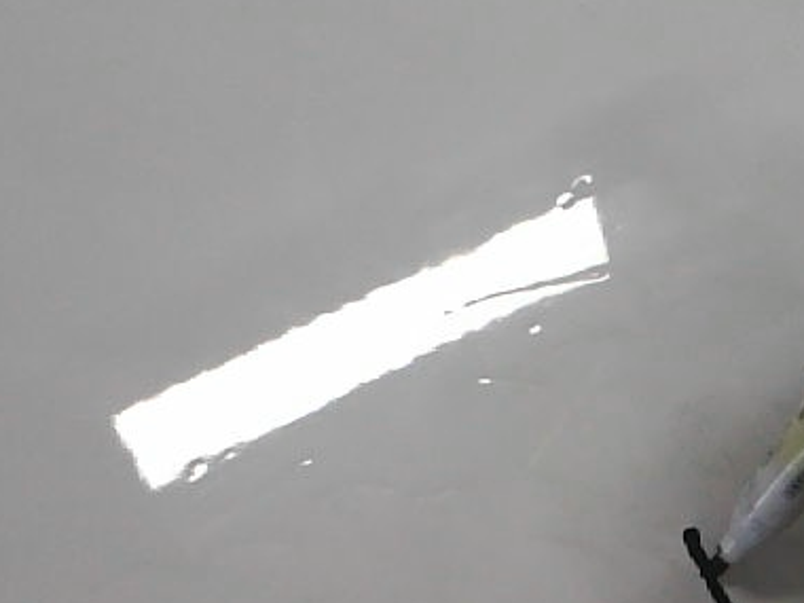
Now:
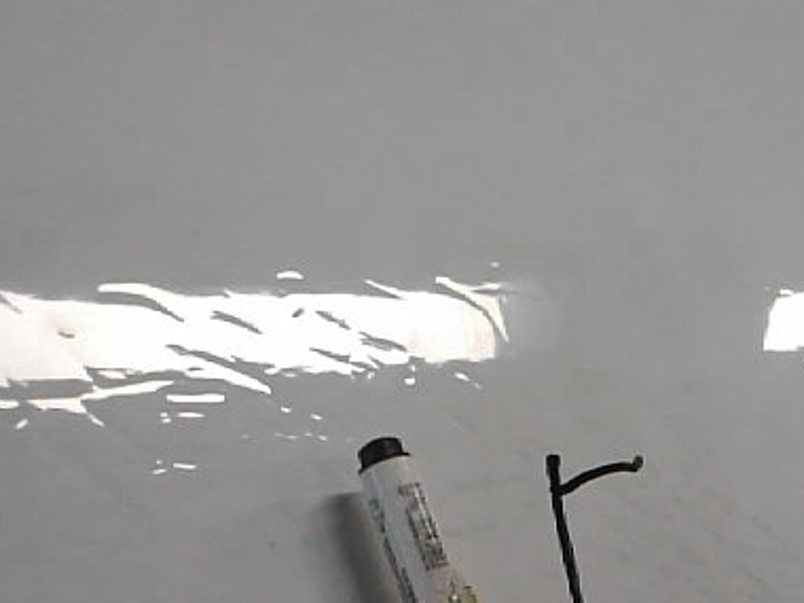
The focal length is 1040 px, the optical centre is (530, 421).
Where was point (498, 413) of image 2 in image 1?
[604, 509]
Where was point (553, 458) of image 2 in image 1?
[692, 532]
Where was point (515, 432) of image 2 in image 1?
[633, 523]
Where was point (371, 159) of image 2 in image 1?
[342, 269]
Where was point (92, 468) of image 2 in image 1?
out of view
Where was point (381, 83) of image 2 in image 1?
[320, 168]
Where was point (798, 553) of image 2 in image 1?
out of view
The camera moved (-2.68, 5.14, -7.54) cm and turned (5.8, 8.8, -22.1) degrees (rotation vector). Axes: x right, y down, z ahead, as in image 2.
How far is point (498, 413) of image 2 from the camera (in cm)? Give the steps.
Match in image 1: (604, 509)
Lens distortion: small
Corrected for the turn = (604, 509) rotated by (-5.8, -8.8, 22.1) degrees = (388, 605)
Parallax in y = 605 − 413 = 192 px
Pixels from centre = 605 − 421 = 184 px
Depth = (focal length × move down − pixels from centre × move ahead) / parallax = (1040 × 5.14 − 184 × (-7.54)) / 192 = (5345.6 − (-1387.36)) / 192 = 6732.96 / 192 = 35.1 cm
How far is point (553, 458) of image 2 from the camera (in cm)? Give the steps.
Match in image 1: (692, 532)
Lens distortion: small
Corrected for the turn = (692, 532) rotated by (-5.8, -8.8, 22.1) degrees = (462, 659)
Parallax in y = 659 − 458 = 201 px
Pixels from centre = 659 − 421 = 238 px
Depth = (focal length × move down − pixels from centre × move ahead) / parallax = (1040 × 5.14 − 238 × (-7.54)) / 201 = (5345.6 − (-1794.52)) / 201 = 7140.12 / 201 = 35.5 cm
